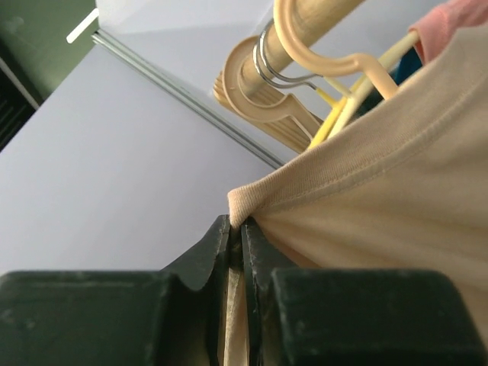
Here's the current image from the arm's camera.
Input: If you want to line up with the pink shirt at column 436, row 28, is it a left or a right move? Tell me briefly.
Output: I'm going with right.
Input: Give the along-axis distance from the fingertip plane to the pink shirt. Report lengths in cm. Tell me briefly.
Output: Roughly 13.5 centimeters ahead of the tips.
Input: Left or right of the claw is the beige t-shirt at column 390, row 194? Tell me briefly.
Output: Right, as far as I can tell.
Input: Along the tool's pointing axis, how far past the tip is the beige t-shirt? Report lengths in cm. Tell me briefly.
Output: Approximately 0.6 centimeters.
